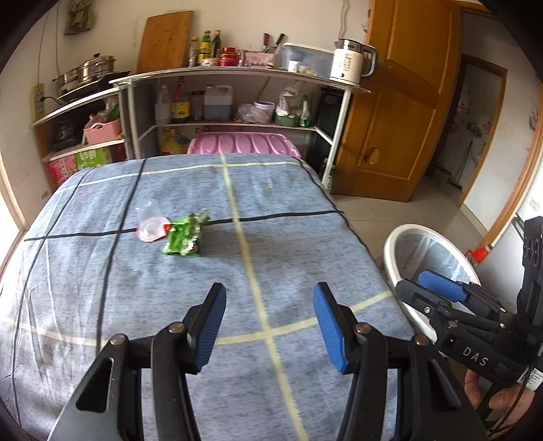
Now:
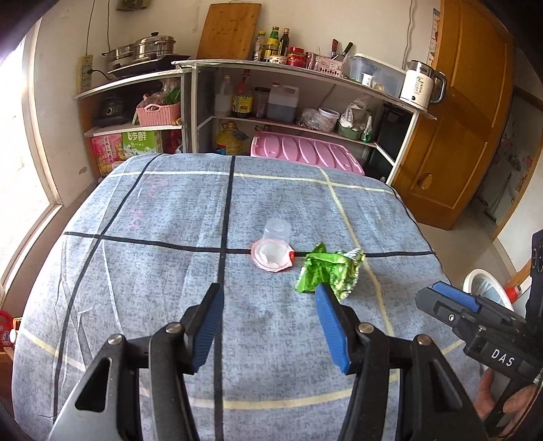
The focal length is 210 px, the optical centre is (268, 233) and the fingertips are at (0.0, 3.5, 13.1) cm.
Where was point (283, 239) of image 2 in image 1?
[164, 217]
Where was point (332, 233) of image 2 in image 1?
[211, 206]
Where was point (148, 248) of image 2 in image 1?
[72, 239]
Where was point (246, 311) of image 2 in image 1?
[124, 272]
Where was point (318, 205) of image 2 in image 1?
[206, 185]
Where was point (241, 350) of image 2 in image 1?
[116, 301]
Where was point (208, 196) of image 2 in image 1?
[118, 194]
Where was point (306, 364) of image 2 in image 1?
[161, 312]
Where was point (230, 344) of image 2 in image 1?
[110, 296]
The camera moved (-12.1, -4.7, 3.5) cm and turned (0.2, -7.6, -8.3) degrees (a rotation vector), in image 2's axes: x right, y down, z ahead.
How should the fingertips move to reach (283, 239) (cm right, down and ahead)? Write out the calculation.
Same point in image 1: (164, 217)
Lens distortion: too large to triangulate
Depth by eye ≈ 24.7 cm
Right of the camera = (x − centre x) × depth / focal length = (283 − 268) × 24.7 / 210 = 1.8 cm
Down from the camera = (y − centre y) × depth / focal length = (239 − 233) × 24.7 / 210 = 0.7 cm
Offset = (right, down, depth) − fingertips = (1.8, 0.7, 24.7) − (0.0, 3.5, 13.1) = (1.8, -2.8, 11.6) cm
Would closing now pinch that exact spot? no
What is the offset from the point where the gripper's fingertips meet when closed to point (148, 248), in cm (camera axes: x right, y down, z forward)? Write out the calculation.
Same point in image 1: (72, 239)
Lens distortion: too large to triangulate
Depth by eye ≈ 20.6 cm
Right of the camera ≈ -13.4 cm
Down from the camera ≈ 1.7 cm
Offset = (right, down, depth) − fingertips = (-13.4, 1.7, 20.6) − (0.0, 3.5, 13.1) = (-13.4, -1.8, 7.5) cm
Would closing now pinch that exact spot? no
